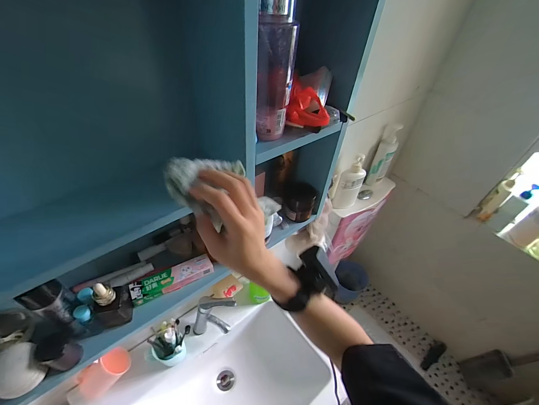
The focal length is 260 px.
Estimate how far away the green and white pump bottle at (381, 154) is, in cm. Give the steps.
Edges: (396, 123), (372, 185)
Physical span ≈ 26.5 cm
Span in pixels = √((396 − 372)² + (185 − 123)²) = 66 px
Distance from the camera = focal length × physical span ÷ span in pixels = 260 × 26.5 ÷ 66 = 104.4 cm
